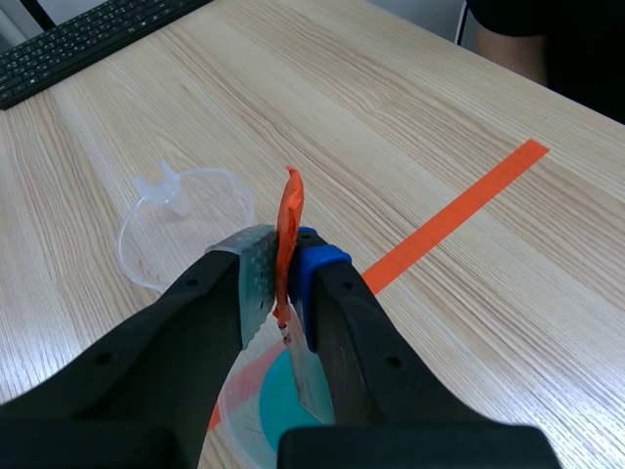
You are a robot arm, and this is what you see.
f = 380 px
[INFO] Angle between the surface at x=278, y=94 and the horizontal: 0°
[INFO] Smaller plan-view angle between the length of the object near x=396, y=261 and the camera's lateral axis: 36°
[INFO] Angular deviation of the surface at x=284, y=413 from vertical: 88°
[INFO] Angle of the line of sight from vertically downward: 32°
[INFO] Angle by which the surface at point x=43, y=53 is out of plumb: 86°
